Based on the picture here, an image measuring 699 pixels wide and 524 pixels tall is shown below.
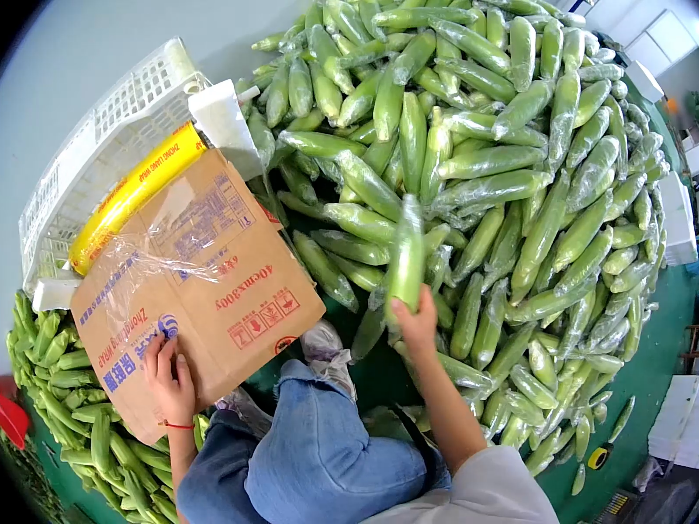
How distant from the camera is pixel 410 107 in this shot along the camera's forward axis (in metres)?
0.470

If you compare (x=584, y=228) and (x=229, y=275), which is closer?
(x=229, y=275)

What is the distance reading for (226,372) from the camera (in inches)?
13.82

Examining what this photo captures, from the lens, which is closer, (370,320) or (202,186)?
(202,186)

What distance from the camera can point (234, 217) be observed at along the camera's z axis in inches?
15.09

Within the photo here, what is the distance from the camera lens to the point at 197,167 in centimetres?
38.3

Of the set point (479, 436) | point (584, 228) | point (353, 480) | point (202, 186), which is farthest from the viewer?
point (584, 228)

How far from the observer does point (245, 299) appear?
372mm

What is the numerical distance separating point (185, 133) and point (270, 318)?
1.194ft

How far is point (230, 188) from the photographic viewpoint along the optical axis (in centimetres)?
38.6

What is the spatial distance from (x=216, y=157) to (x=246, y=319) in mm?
267

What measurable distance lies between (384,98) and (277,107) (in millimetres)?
242

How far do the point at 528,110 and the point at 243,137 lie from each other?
526 millimetres

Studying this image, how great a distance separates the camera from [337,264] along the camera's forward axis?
25.24 inches

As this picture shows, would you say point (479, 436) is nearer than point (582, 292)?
Yes

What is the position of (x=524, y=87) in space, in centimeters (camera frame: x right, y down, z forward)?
(33.3, -34.5, 36.0)

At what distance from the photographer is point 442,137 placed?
0.474 meters

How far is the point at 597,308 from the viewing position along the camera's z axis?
489 millimetres

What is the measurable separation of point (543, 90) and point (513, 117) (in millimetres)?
124

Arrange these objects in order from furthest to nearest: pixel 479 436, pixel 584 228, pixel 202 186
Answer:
1. pixel 584 228
2. pixel 202 186
3. pixel 479 436

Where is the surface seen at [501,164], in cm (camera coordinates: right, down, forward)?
(29.4, -19.4, 44.3)

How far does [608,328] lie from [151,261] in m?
1.007

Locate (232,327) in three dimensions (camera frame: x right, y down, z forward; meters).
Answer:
(-0.174, 0.096, 0.363)
